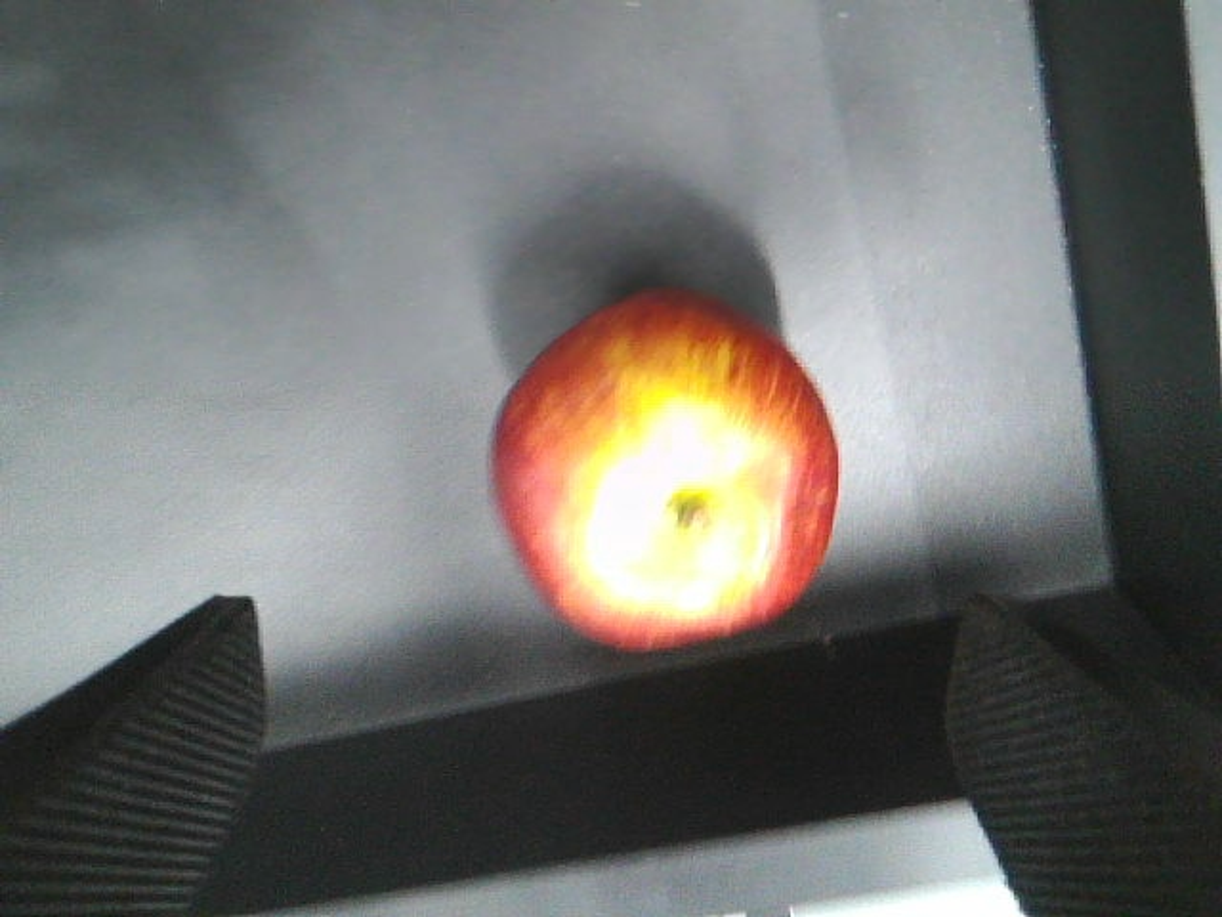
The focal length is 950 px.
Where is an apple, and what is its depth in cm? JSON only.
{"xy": [669, 467], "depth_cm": 17.3}
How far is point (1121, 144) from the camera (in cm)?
19.5
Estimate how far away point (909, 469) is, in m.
0.246
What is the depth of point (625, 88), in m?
0.222
